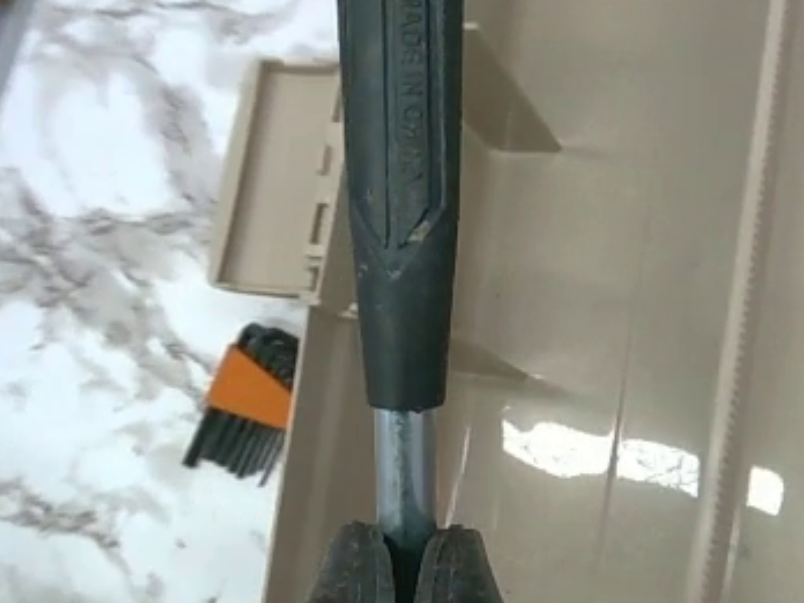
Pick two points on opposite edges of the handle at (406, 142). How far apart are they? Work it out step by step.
Actual size ≈ 1.6 cm
Endpoints: (345, 142), (458, 142)
Apparent size = 458 - 345 = 113 px
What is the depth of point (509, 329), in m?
0.393
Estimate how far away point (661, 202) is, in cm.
37.6
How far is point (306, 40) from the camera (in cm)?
45.1
